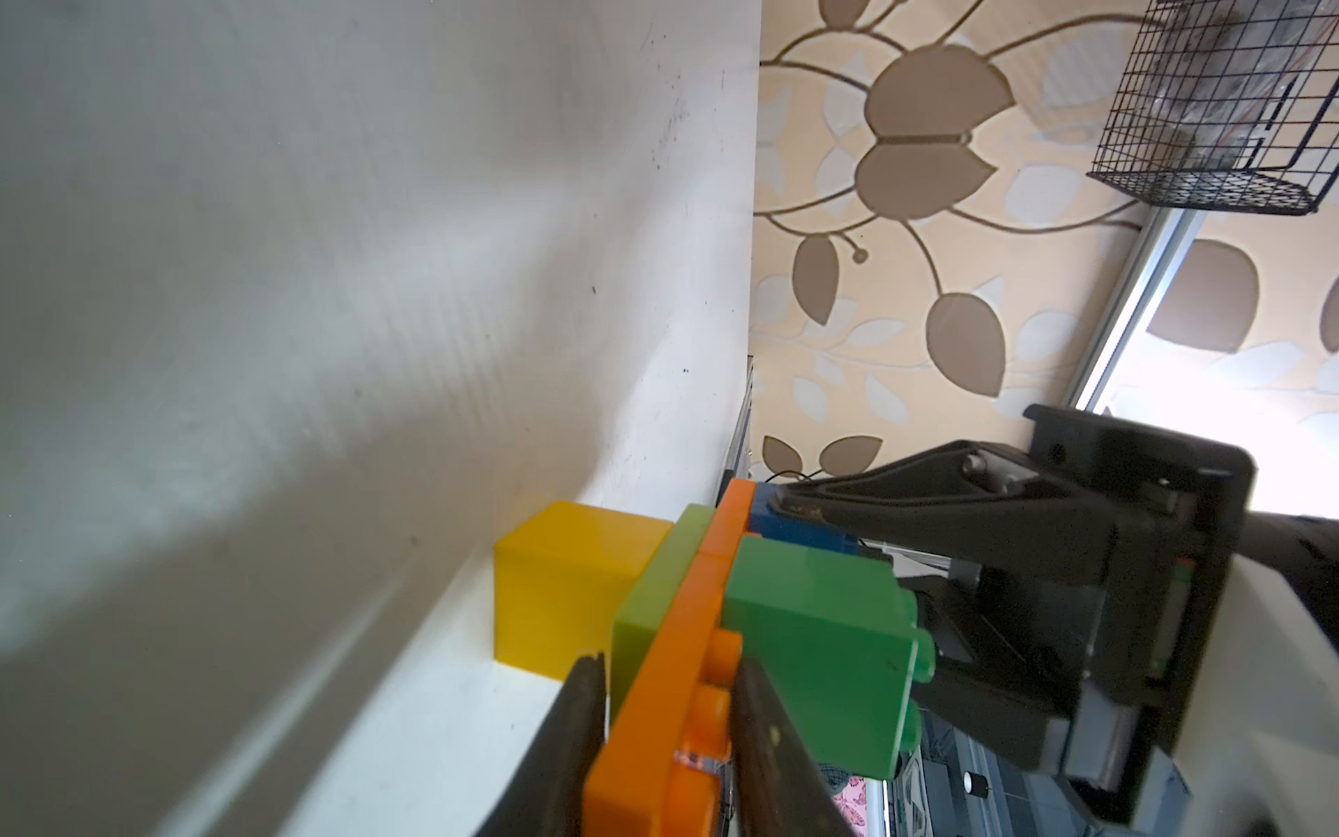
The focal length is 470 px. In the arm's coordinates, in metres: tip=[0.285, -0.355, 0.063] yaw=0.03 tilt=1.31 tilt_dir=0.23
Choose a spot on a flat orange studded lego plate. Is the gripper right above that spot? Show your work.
Flat orange studded lego plate: at (696, 602)
Spot straight below the gripper: (464, 635)
Error right in the image ≈ 0.004 m
Error up in the image ≈ 0.016 m
Image right, in the arm's axes = (cos(yaw), sin(yaw)) = (cos(0.03), sin(0.03)) = (1.000, 0.030)
Image up, in the arm's axes = (-sin(yaw), cos(yaw)) = (-0.030, 1.000)
Move = error right * image right + error up * image up = 0.004 * (1.000, 0.030) + 0.016 * (-0.030, 1.000) = (0.004, 0.016) m
Target = tip + move = (0.285, -0.355) + (0.004, 0.016) = (0.289, -0.339) m
Distance to move = sqrt(0.004^2 + 0.016^2) = 0.016 m
Lined up (within 0.02 m)? 0.016 < 0.02, so yes
